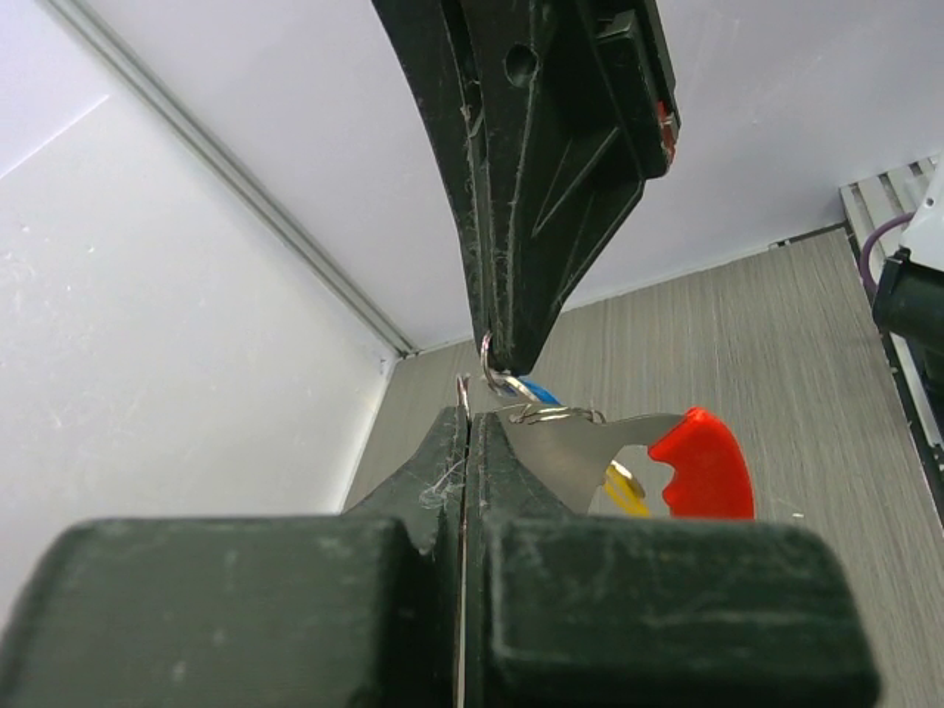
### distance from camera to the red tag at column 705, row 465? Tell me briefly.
It's roughly 0.17 m from the lens.

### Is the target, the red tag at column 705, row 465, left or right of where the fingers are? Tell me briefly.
I'm going with right.

